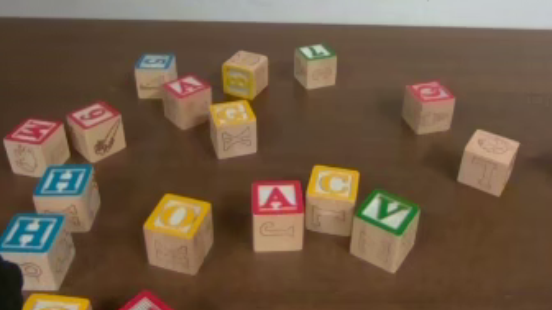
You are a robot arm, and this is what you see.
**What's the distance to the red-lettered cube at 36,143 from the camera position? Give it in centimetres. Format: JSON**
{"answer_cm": 36.4}

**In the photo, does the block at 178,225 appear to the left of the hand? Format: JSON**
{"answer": true}

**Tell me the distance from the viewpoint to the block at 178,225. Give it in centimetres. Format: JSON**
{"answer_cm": 29.9}

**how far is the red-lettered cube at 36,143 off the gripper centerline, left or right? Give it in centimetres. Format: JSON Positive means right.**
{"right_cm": -16.8}

